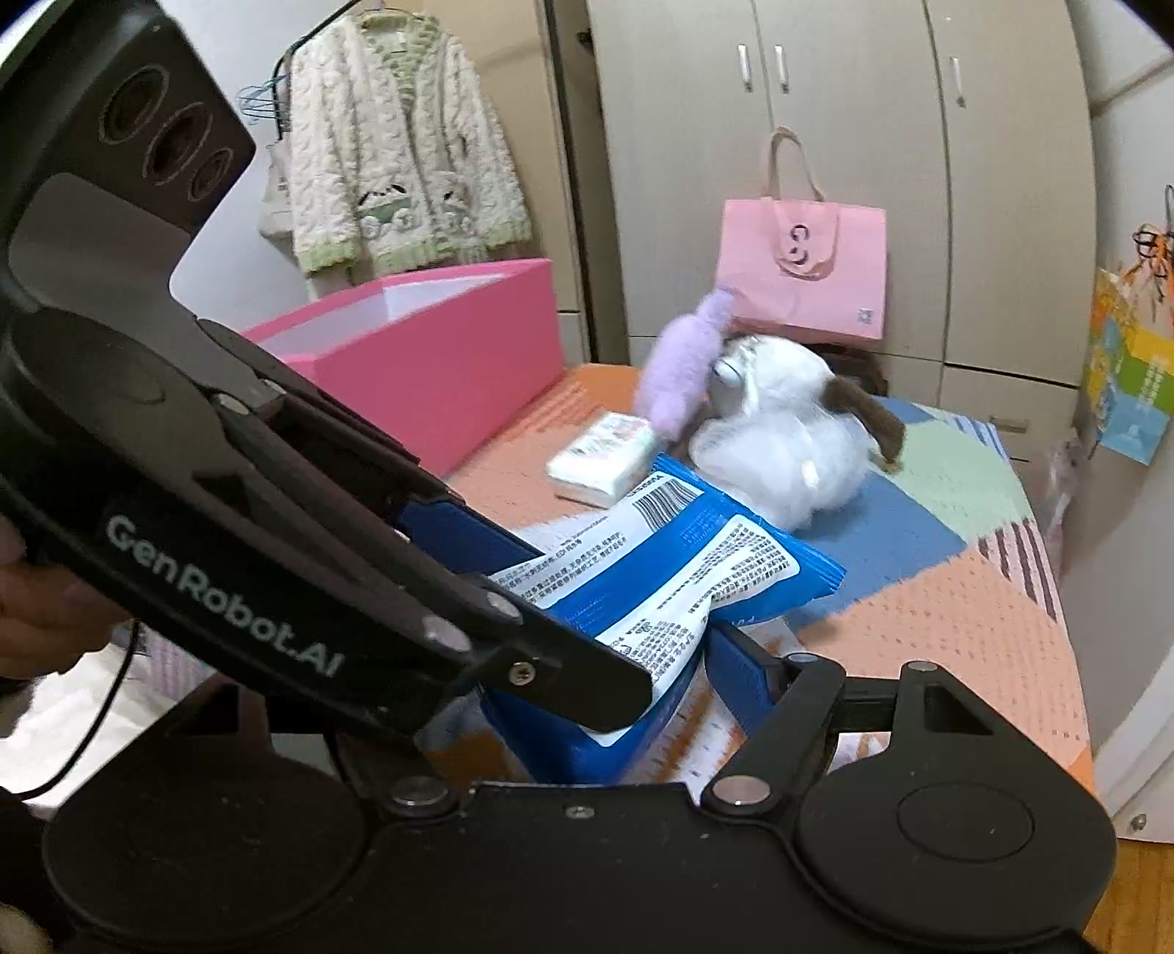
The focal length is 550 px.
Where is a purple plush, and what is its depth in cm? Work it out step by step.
Location: (670, 392)
Edge pixels: (652, 349), (710, 371)
Apparent span = sqrt((710 - 652)**2 + (371 - 349)**2) = 62 px
Physical span ~ 3.7 cm
Depth = focal length * physical span / apparent span = 550 * 3.7 / 62 = 32.8 cm
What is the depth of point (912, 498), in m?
0.267
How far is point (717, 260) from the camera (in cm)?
100.6
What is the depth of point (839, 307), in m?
0.818
